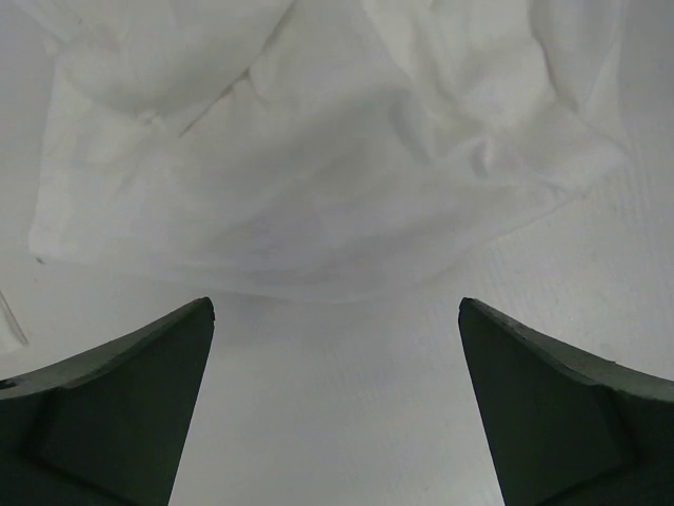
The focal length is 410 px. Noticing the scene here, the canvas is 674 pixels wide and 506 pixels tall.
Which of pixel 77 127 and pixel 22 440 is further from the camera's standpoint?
pixel 77 127

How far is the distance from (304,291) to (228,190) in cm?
6.8

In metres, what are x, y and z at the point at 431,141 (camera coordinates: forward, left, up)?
(0.216, -0.048, 0.061)

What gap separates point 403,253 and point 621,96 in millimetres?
132

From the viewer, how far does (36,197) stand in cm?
24.4

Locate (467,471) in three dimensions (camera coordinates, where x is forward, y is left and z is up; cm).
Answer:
(24.3, -7.6, -12.6)

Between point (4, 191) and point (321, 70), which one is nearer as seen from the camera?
point (321, 70)

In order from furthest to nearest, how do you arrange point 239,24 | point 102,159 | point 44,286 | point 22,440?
1. point 44,286
2. point 102,159
3. point 239,24
4. point 22,440

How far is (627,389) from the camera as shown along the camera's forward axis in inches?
2.73

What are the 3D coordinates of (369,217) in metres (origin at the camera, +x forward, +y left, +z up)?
(0.226, -0.016, 0.023)

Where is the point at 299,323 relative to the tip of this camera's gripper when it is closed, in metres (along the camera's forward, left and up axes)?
(0.090, 0.021, -0.019)

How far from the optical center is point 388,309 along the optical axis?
23.3cm

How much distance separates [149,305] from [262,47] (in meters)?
0.160

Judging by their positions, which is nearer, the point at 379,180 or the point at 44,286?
the point at 379,180

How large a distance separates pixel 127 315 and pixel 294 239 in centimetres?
11.6

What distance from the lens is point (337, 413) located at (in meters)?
0.247

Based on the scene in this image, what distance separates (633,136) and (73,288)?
0.325 m

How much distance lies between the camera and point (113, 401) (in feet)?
0.276

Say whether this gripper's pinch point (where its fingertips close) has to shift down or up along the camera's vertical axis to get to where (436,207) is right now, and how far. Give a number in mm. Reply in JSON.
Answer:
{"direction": "up", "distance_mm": 45}

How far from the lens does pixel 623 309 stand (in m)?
0.218

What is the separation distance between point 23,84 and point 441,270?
0.258 metres

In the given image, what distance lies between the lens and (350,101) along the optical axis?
18.9 centimetres

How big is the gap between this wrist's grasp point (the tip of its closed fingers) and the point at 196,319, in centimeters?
4.7

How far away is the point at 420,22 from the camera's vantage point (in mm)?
203

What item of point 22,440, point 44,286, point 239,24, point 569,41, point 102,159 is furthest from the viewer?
point 44,286

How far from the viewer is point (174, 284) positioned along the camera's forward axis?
9.60 inches

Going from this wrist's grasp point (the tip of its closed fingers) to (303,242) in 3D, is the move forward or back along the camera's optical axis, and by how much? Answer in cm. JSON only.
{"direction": "forward", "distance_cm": 7.9}
